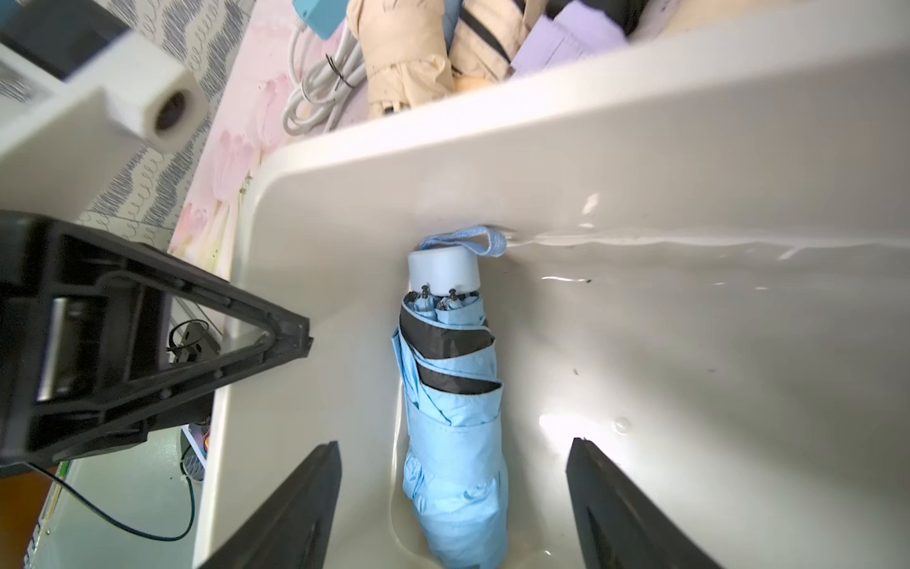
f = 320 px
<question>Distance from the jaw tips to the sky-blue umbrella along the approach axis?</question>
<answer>0.055 m</answer>
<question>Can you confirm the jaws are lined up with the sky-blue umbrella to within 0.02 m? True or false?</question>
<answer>false</answer>
